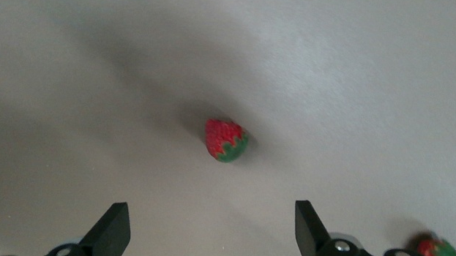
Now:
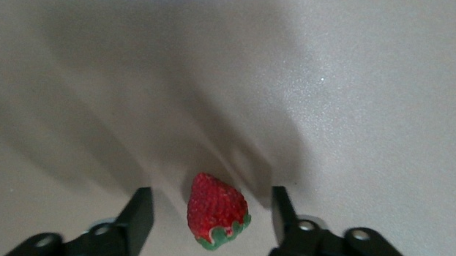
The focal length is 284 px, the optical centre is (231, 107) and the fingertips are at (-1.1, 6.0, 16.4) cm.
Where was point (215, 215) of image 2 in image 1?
[222, 136]
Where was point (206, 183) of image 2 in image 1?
[213, 122]
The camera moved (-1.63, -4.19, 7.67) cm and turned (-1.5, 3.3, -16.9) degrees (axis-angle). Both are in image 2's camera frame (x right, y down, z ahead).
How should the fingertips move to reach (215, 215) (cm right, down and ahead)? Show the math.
Same point in image 1: (222, 136)
Lens distortion: small
Without the rotation = (222, 136) rotated by (1.5, -3.3, 16.9) degrees = (199, 122)
Disparity in y = 122 − 215 = -93 px
Pixels from centre = 122 − 107 = 15 px
Depth = (focal length × move down − pixels from centre × move ahead) ÷ disparity = (284 × (-4.19) − 15 × 7.67) ÷ (-93) = (-1189.96 − 115.05) ÷ (-93) = -1305.01 ÷ (-93) = 14.0 cm
Right of the camera = (x − centre x) × depth ÷ focal length = (215 − 231) × 14.0 ÷ 284 = -0.8 cm
Down from the camera = (y − centre y) × depth ÷ focal length = (215 − 107) × 14.0 ÷ 284 = 5.3 cm
Offset = (right, down, depth) − fingertips = (-0.8, 5.3, 14.0) − (-1.1, 6.0, 16.4) = (0.3, -0.7, -2.4) cm
Would closing now pinch that exact spot? yes
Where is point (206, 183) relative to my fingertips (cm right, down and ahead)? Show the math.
Same point in image 1: (213, 122)
Lens distortion: small
Without the rotation = (213, 122) rotated by (1.5, -3.3, 16.9) degrees = (194, 106)
Disparity in y = 106 − 183 = -77 px
Pixels from centre = 106 − 107 = -1 px
Depth = (focal length × move down − pixels from centre × move ahead) ÷ disparity = (284 × (-4.19) − (-1) × 7.67) ÷ (-77) = (-1189.96 − (-7.67)) ÷ (-77) = -1182.29 ÷ (-77) = 15.4 cm
Right of the camera = (x − centre x) × depth ÷ focal length = (206 − 231) × 15.4 ÷ 284 = -1.4 cm
Down from the camera = (y − centre y) × depth ÷ focal length = (183 − 107) × 15.4 ÷ 284 = 4.1 cm
Offset = (right, down, depth) − fingertips = (-1.4, 4.1, 15.4) − (-1.1, 6.0, 16.4) = (-0.3, -1.9, -1.0) cm
Would closing now pinch that exact spot? no
